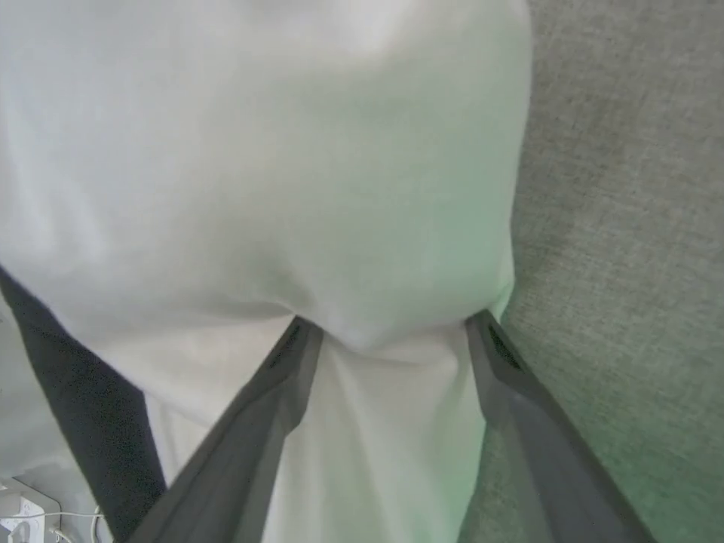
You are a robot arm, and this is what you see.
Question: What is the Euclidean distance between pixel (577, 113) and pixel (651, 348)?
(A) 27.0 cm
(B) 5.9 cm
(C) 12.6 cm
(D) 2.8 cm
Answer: B

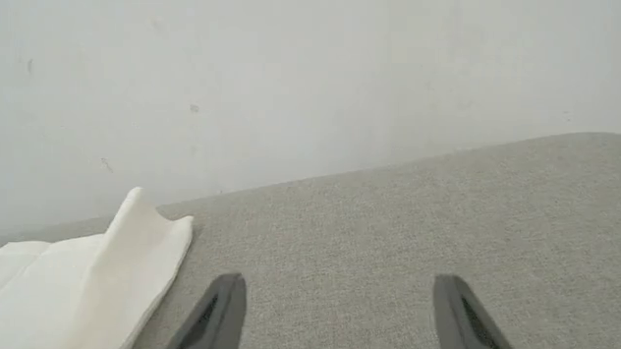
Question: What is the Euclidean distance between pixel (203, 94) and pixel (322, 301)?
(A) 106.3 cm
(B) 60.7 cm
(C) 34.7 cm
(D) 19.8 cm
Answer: C

